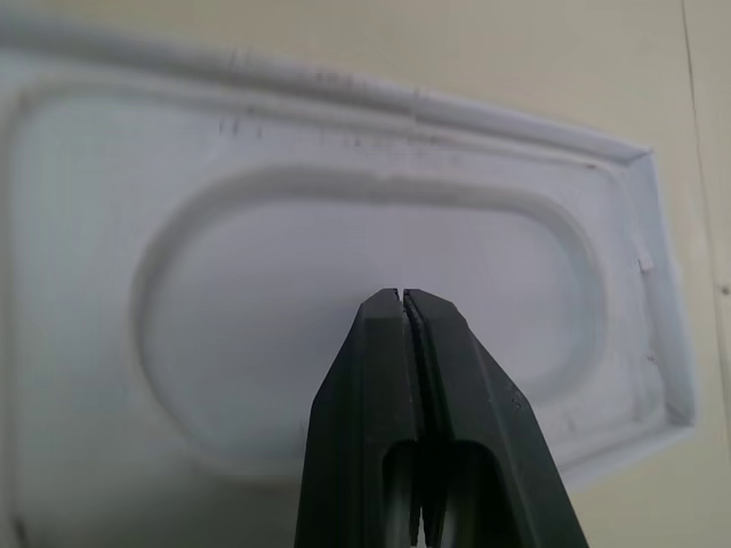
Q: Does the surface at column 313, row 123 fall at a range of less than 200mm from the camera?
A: Yes.
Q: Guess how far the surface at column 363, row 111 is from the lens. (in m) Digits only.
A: 0.107
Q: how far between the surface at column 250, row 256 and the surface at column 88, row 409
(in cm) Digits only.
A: 3.9
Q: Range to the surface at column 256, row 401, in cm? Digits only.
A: 8.5
